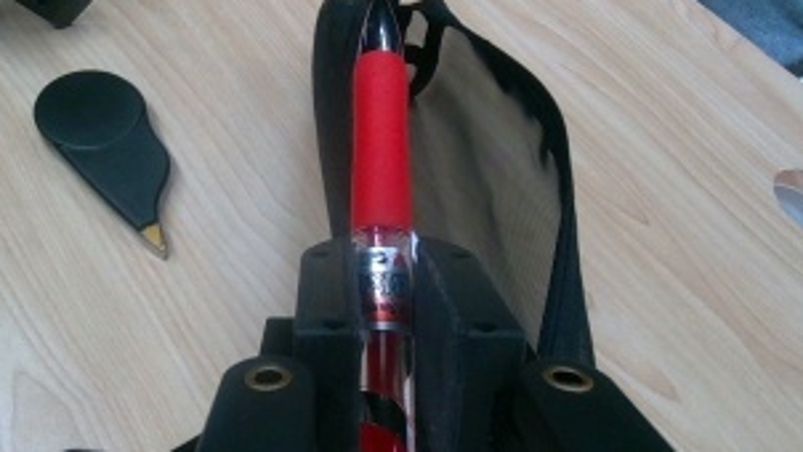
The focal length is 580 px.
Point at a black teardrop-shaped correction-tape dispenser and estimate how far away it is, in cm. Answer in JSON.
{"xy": [89, 110], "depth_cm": 26.2}
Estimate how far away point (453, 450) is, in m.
0.081
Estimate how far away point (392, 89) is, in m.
0.150
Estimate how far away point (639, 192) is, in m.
0.303
